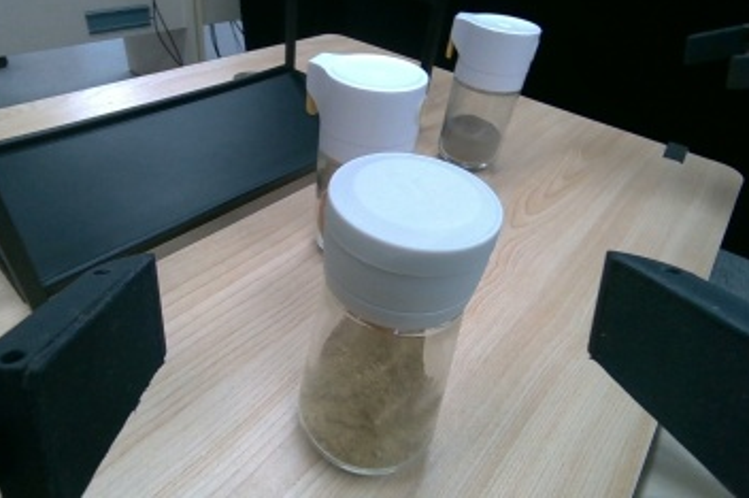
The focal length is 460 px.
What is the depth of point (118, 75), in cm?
231.2
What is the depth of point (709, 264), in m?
0.396
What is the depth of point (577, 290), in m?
0.362
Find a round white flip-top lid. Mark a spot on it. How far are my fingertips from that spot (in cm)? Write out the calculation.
Where the fingertips would meet: pixel (365, 274), depth ~ 11.4 cm
Round white flip-top lid: pixel (413, 213), depth ~ 15.8 cm
Ahead = object depth - fingertip depth = 15.8 - 11.4 = 4.4 cm
Right of the fingertips ~ 2.0 cm
Down from the fingertips ~ -1.8 cm
Distance = sqrt(ahead**2 + right**2 + down**2) = sqrt(4.4**2 + 2.0**2 + (-1.8)**2) = 5.2 cm
